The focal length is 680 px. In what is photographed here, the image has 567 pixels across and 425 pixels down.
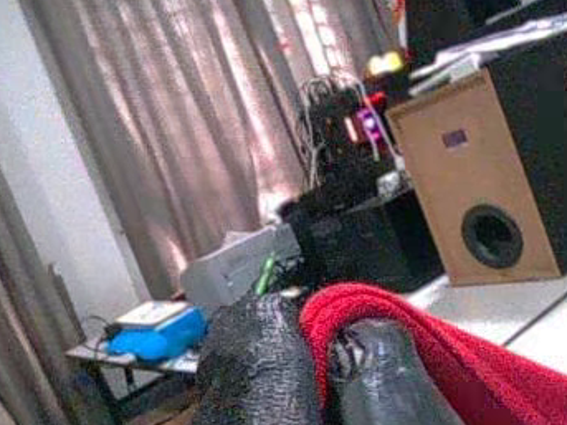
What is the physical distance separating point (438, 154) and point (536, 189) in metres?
0.17

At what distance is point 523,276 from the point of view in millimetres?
1043

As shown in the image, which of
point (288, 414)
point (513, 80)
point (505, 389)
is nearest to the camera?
point (288, 414)

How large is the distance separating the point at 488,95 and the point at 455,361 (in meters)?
0.95

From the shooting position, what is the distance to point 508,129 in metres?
0.98

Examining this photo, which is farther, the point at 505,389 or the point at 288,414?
the point at 505,389

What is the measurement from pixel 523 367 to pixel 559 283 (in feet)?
3.13

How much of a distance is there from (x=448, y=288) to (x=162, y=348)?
61.4 centimetres

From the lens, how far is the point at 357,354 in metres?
0.08

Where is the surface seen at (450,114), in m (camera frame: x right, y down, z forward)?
(0.254, -0.146, 1.052)

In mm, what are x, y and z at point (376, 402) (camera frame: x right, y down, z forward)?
(10, 20, 69)

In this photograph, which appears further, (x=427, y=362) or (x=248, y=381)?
(x=427, y=362)

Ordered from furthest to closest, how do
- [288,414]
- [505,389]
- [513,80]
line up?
[513,80] > [505,389] > [288,414]

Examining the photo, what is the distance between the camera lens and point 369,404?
0.07 m

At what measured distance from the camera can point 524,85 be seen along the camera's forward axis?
1.00m

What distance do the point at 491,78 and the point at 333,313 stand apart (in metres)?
0.95

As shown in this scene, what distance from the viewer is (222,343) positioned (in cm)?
7.9

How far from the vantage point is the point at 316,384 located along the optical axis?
0.237 feet

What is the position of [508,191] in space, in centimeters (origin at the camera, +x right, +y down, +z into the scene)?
(33.3, -2.9, 101.7)

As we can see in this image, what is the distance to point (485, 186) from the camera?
104.7 cm

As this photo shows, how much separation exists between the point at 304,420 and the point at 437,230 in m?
1.11

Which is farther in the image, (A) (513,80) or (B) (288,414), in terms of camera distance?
(A) (513,80)

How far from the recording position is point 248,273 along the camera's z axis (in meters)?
1.54
